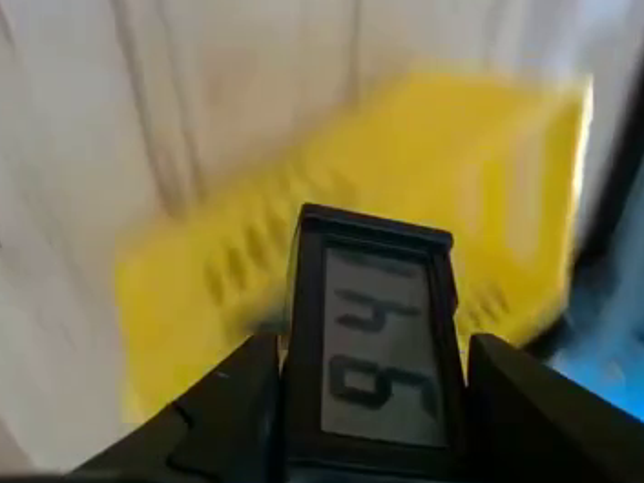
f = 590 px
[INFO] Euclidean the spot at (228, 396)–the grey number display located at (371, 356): 30 millimeters
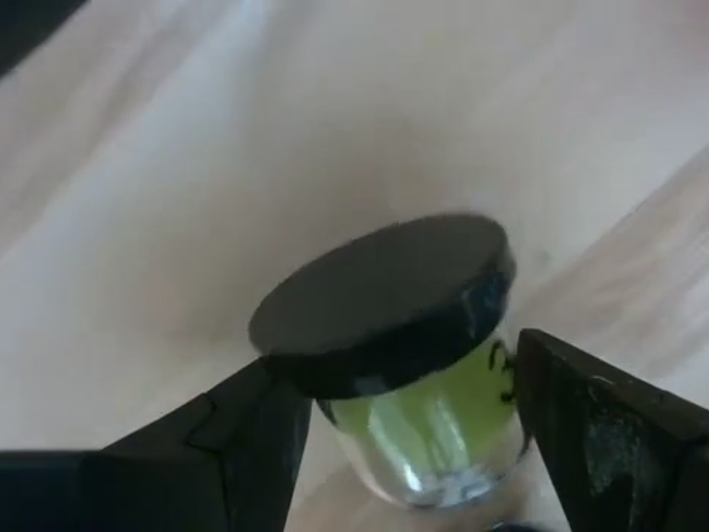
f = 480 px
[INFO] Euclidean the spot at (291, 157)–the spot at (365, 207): 18 millimeters
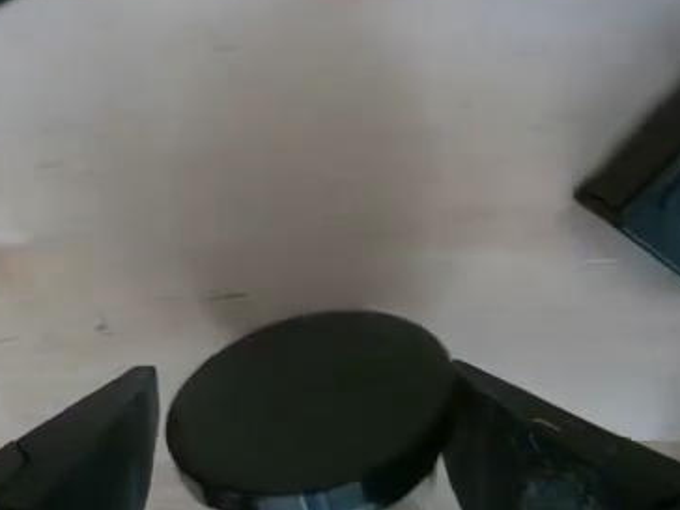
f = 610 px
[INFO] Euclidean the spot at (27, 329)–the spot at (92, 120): 45 millimeters
